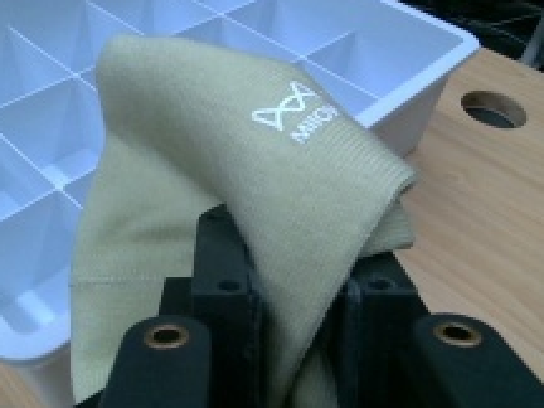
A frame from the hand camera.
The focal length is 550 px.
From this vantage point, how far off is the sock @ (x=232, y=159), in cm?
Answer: 8.8
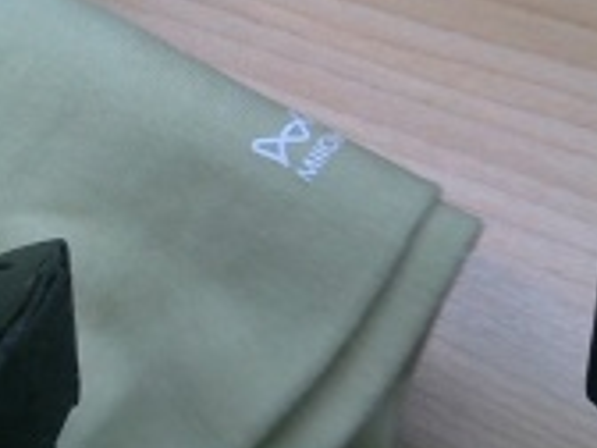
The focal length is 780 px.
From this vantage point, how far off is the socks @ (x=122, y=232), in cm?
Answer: 11.3
